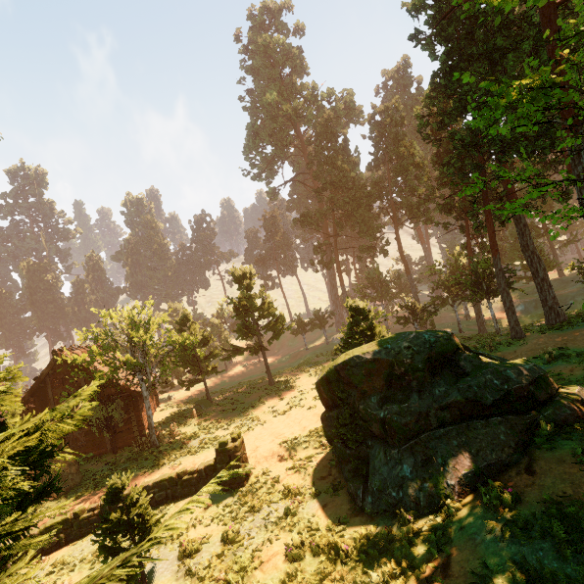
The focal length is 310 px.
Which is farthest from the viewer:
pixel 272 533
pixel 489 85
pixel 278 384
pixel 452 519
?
pixel 278 384

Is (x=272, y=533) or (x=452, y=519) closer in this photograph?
(x=452, y=519)

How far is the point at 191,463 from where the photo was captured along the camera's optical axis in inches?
698

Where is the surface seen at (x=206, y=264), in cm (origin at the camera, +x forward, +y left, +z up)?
(7579, 2063, 670)

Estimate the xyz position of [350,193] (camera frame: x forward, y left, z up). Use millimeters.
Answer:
(40859, -7595, 12770)

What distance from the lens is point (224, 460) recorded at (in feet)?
44.6

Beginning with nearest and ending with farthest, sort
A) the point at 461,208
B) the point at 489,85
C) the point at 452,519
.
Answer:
the point at 489,85 < the point at 452,519 < the point at 461,208

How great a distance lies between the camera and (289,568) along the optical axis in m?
8.63

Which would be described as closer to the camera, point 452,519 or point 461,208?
point 452,519

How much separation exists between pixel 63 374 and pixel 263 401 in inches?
580

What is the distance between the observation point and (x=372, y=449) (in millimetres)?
10221

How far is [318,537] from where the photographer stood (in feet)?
31.0

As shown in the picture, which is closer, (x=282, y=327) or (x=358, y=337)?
(x=358, y=337)

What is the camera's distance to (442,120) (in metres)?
22.1

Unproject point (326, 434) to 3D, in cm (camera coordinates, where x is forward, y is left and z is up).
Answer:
(1245, -140, -570)

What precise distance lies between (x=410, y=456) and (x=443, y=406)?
1829 millimetres

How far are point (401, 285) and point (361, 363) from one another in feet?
138

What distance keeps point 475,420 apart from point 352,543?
4899 mm

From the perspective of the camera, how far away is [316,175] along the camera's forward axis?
1575 inches

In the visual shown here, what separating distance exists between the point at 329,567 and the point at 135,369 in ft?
59.8

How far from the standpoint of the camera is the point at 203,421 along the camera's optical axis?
24.4 m

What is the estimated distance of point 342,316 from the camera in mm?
50237

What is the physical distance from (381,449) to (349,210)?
36.9 metres
